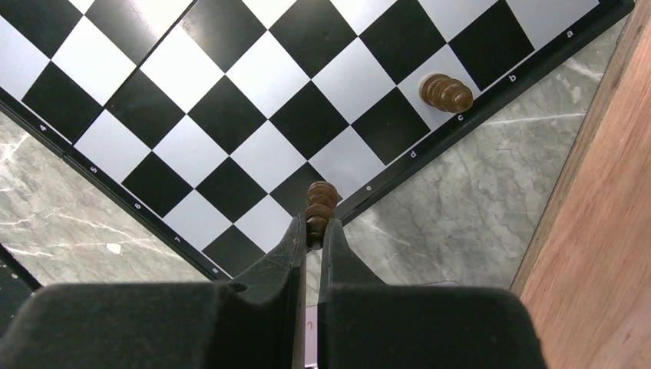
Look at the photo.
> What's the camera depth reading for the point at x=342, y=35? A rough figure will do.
Somewhere near 16 cm.
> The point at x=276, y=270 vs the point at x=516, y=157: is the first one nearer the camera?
yep
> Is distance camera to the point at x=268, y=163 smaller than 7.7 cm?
nope
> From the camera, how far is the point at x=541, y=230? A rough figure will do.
Approximately 22 cm.
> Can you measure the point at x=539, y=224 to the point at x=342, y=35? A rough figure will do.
Roughly 18 cm in a straight line.
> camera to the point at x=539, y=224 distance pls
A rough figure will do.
Roughly 22 cm.
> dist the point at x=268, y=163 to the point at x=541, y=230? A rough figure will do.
About 18 cm.
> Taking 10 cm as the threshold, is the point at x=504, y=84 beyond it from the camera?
yep
